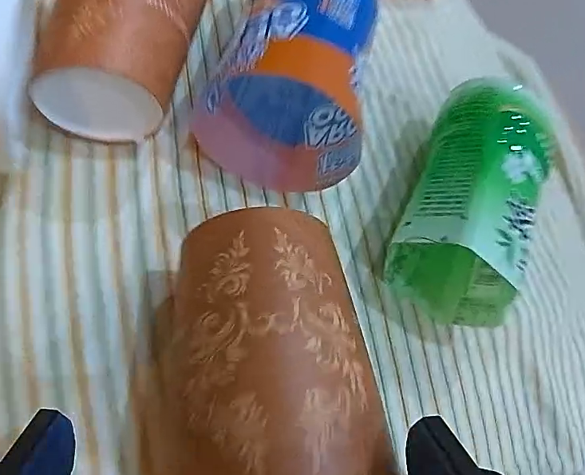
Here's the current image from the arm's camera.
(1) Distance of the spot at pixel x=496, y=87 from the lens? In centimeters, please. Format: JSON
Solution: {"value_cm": 22.8}
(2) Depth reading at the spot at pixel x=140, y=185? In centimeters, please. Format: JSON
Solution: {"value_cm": 19.2}
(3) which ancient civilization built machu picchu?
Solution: the inca
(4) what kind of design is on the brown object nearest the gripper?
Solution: it has a pale, swirly floral pattern.
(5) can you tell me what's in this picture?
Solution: it's a close view of several colorful cup-like objects on a light striped surface, with two dark gripper tips at the bottom edge.
